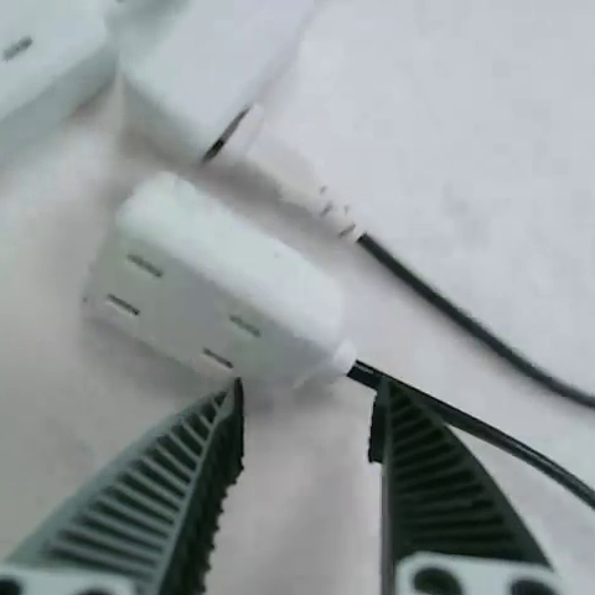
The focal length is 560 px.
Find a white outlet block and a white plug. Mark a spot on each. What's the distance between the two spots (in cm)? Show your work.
White outlet block: at (212, 290), depth ≈ 10.5 cm
White plug: at (207, 74), depth ≈ 10.3 cm
Gap in the image plane ≈ 4.0 cm
Depth gap = 10.5 - 10.3 = 0.2 cm
Total distance = √(gap in the image plane² + depth gap²) = √(4.0² + 0.2²) = 4.0 cm
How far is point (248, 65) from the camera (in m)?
0.104
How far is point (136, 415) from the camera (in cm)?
12.3
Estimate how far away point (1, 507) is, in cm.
11.9
